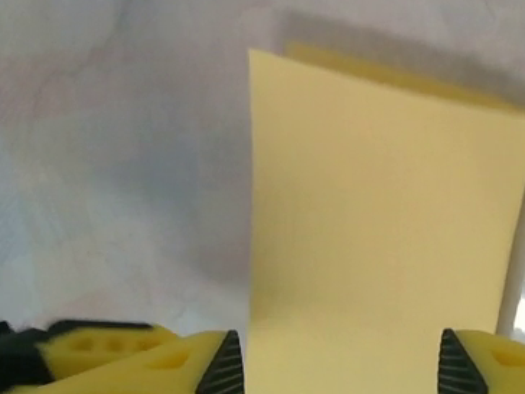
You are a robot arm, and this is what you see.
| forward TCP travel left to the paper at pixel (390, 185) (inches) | 3 |
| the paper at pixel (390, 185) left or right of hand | right |
